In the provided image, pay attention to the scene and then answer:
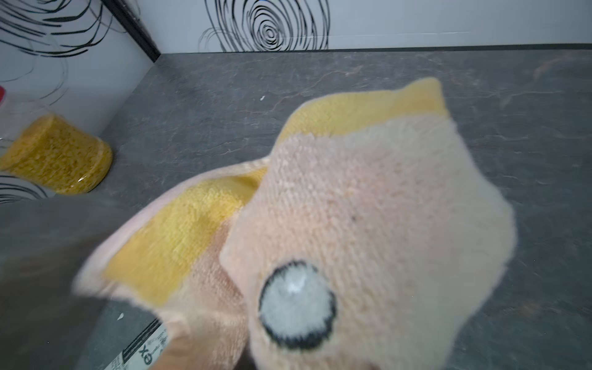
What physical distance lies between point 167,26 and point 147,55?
0.422 feet

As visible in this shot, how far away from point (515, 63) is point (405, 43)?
0.571 feet

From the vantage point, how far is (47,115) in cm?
39.2

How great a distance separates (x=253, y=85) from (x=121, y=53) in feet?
1.513

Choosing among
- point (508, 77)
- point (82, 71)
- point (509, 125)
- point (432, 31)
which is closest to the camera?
point (509, 125)

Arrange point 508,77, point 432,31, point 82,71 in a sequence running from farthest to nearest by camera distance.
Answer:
1. point 82,71
2. point 432,31
3. point 508,77

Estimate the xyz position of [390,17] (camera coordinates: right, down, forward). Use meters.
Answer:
(0.191, -0.295, 0.392)

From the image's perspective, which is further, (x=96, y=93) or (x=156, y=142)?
(x=96, y=93)

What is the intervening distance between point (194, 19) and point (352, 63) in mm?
444

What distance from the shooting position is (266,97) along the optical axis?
0.441 metres

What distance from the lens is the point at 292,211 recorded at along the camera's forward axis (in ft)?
0.203

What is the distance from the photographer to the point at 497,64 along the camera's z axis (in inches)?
13.05

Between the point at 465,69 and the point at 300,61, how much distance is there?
30.3cm

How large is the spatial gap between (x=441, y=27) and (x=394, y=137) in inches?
18.44

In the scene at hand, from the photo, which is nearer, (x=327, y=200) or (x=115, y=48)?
(x=327, y=200)

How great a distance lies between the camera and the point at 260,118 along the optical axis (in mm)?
421

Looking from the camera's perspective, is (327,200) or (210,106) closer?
(327,200)

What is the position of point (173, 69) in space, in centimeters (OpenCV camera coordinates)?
(-33.3, -30.5, 59.2)

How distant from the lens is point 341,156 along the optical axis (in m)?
0.065

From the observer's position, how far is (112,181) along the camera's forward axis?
45.8 cm

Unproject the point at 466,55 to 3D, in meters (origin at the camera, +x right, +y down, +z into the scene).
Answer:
(0.304, -0.205, 0.354)

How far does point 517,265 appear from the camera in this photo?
227 mm

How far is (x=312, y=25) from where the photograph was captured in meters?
0.457
